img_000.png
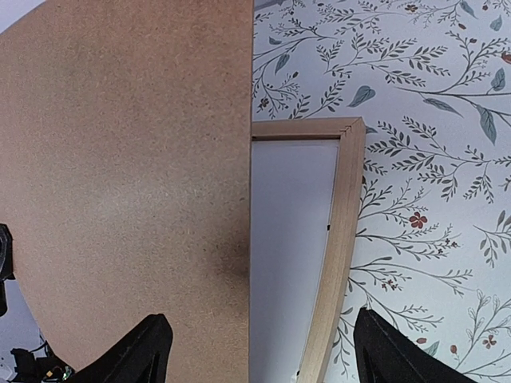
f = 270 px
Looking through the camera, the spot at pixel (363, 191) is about 232 mm away.
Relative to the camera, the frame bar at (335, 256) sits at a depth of 208 mm.
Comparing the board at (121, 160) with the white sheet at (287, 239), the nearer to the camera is the board.
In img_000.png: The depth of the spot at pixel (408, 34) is 235 mm.
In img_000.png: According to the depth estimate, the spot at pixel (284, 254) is 239 mm from the camera.
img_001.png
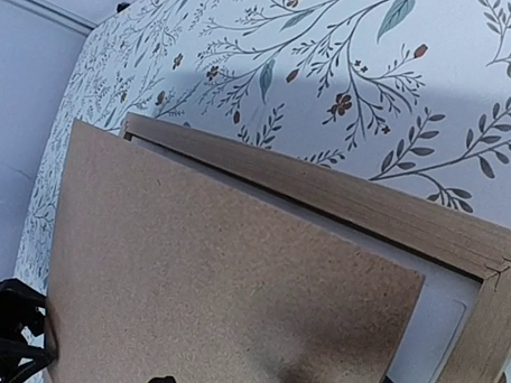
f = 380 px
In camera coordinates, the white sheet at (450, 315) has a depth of 113 mm.
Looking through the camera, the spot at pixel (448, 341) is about 111 mm away.
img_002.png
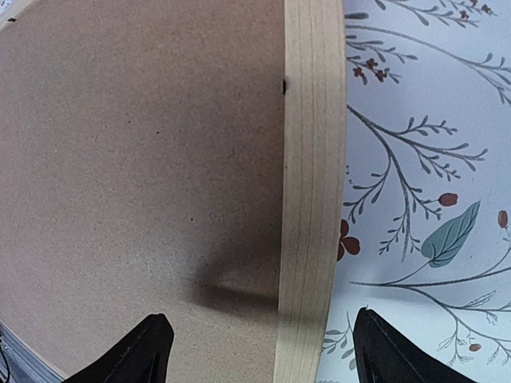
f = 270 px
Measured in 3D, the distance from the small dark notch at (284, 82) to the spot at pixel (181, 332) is 117 mm.
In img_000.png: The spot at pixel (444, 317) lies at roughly 169 mm from the camera.
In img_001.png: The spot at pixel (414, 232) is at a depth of 126 mm.
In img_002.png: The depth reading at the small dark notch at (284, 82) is 81 mm.
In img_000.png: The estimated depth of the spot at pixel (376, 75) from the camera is 247 mm.
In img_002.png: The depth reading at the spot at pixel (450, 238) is 91 mm.
